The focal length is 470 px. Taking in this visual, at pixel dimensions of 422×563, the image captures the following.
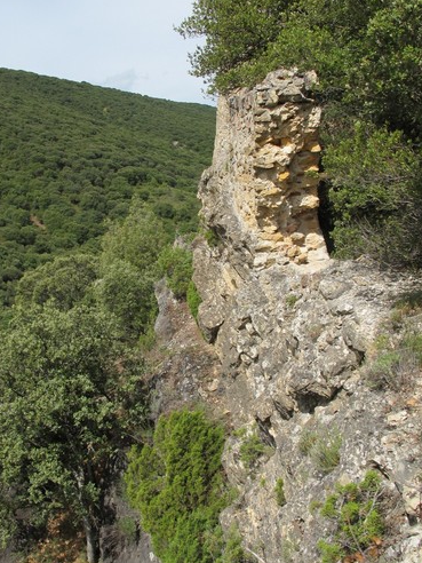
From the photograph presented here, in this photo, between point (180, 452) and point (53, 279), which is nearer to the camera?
point (180, 452)

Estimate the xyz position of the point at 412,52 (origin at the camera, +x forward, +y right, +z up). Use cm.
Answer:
(606, 255, 291)

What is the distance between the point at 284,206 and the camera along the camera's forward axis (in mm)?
10018

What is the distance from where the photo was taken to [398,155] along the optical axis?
713 centimetres

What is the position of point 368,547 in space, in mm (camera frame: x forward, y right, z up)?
(4752, 1558, -2630)

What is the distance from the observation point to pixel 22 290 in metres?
30.6

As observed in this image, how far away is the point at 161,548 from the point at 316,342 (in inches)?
260

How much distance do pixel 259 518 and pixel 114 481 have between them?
7.36 m

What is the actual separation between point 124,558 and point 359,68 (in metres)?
12.8

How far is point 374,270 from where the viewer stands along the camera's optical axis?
8.26 m

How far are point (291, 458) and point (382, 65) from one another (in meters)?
5.77

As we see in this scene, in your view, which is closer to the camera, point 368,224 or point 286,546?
point 286,546

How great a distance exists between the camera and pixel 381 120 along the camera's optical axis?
336 inches

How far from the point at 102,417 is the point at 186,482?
11.3 feet

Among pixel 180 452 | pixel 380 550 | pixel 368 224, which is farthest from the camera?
pixel 180 452

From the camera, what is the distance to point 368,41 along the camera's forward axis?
686cm

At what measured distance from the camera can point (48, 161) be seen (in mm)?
54147

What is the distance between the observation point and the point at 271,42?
1097 cm

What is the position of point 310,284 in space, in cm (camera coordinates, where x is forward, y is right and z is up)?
(882, 184, -5)

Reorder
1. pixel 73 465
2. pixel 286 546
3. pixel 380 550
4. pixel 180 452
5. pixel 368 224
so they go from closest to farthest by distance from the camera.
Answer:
pixel 380 550 < pixel 286 546 < pixel 368 224 < pixel 180 452 < pixel 73 465

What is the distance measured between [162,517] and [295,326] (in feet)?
19.1

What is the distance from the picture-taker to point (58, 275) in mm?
28054

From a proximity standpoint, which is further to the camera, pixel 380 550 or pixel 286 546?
pixel 286 546
